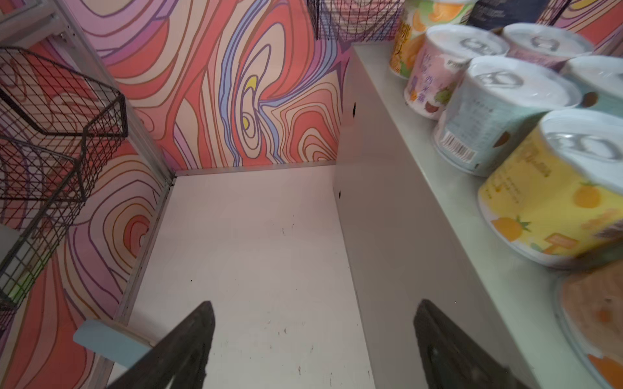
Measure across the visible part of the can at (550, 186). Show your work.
Actual size ~ 9.2 cm
Endpoints: (550, 112), (550, 266)
Apparent size = 266 - 112 = 154 px
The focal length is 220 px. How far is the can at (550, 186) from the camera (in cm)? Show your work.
Depth = focal length * actual size / apparent size = 220 * 9.2 / 154 = 13.1 cm
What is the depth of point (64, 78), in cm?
40.2
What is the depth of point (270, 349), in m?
0.402
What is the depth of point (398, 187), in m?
0.235
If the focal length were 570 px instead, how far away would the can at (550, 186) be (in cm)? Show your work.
Depth = focal length * actual size / apparent size = 570 * 9.2 / 154 = 34.1 cm
